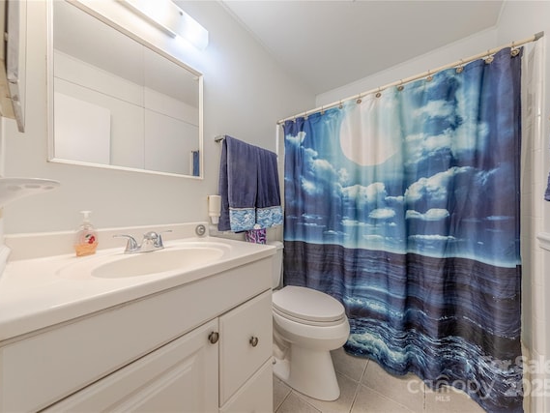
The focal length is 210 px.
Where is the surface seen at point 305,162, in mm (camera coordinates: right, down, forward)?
(237, -340, 1642)

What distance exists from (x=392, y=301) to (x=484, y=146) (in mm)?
950

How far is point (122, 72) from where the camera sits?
0.87m

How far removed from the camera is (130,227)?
843mm

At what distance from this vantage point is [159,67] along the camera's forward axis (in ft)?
3.25

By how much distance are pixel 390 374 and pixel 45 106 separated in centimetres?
204

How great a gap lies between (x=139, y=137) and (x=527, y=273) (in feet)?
6.70

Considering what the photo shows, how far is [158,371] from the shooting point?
477 mm

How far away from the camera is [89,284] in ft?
1.39

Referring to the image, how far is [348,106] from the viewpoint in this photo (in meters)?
1.47

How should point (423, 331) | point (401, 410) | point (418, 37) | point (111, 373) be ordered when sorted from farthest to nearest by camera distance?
point (418, 37), point (423, 331), point (401, 410), point (111, 373)

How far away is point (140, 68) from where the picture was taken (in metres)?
0.93

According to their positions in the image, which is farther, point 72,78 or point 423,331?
point 423,331

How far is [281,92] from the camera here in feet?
5.74

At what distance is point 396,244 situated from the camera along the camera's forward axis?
50.2 inches

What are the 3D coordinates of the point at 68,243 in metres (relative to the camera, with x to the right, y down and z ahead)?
(-0.72, 0.13, 0.70)

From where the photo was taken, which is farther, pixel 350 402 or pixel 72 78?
pixel 350 402

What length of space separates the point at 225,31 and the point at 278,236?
4.70ft

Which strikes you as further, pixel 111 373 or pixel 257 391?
pixel 257 391

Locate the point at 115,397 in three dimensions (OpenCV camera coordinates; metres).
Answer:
(-0.32, 0.38, 0.41)

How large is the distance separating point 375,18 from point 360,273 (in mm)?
1632

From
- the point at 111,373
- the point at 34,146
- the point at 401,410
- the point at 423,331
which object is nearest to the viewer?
the point at 111,373

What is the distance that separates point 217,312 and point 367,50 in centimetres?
198
